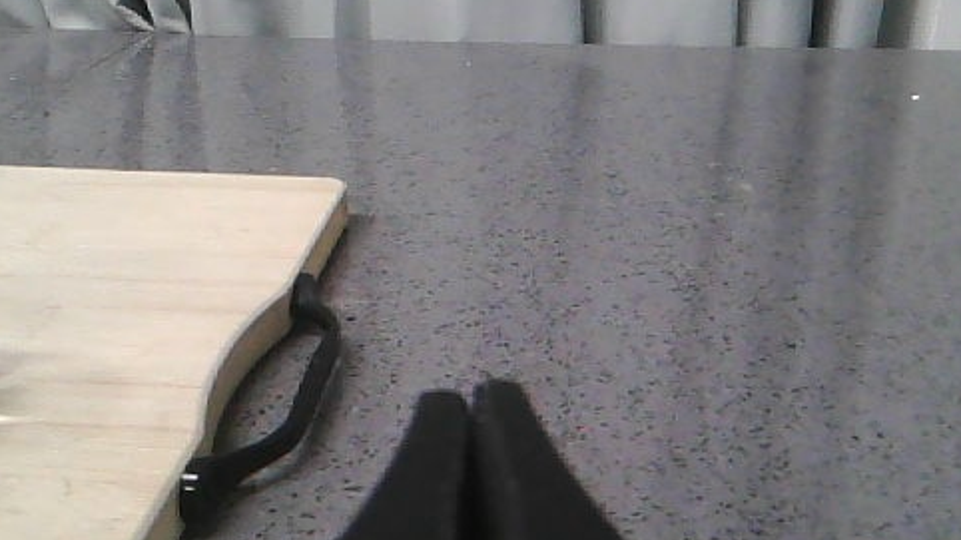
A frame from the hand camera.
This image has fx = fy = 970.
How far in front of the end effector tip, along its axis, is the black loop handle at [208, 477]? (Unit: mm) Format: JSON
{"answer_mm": 101}
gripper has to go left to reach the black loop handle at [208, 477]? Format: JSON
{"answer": true}
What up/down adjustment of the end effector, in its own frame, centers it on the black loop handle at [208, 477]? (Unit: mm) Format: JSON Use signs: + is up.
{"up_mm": -78}
